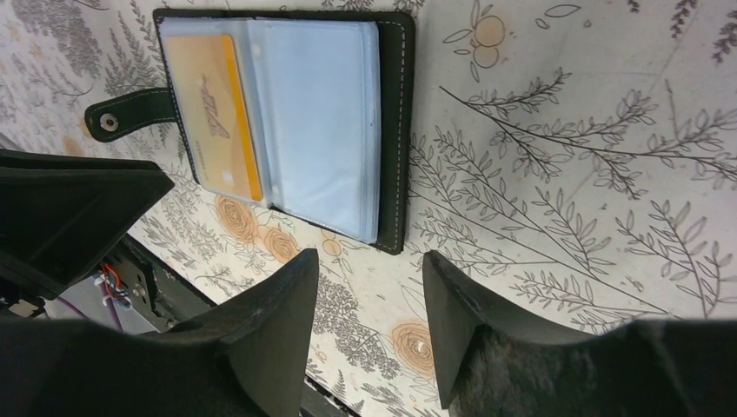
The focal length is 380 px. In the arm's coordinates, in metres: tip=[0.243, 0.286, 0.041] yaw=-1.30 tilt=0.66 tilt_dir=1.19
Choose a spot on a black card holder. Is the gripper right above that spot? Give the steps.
Black card holder: pixel (142, 109)
Spot straight below the gripper: (405, 225)
Offset right in the picture ≈ -0.166 m
Offset up in the picture ≈ 0.038 m
Picture right, in the arm's axes = (cos(yaw), sin(yaw)) = (cos(-1.30), sin(-1.30)) = (0.267, -0.964)
Picture up, in the arm's axes = (-sin(yaw), cos(yaw)) = (0.964, 0.267)
Move = offset right · picture right + offset up · picture up = -0.166 · (0.267, -0.964) + 0.038 · (0.964, 0.267) = (-0.008, 0.170) m
Goal = tip + move = (0.243, 0.286) + (-0.008, 0.170) = (0.235, 0.456) m
Distance to move = √((-0.008)² + 0.170²) = 0.170 m
Lined up (within 0.02 m)? 0.170 ≥ 0.02, so no
